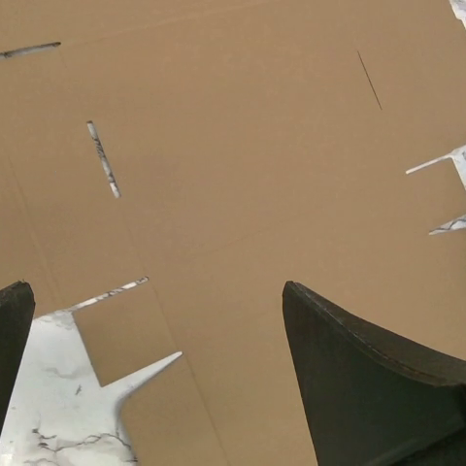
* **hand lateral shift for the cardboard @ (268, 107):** 8.6 cm to the right
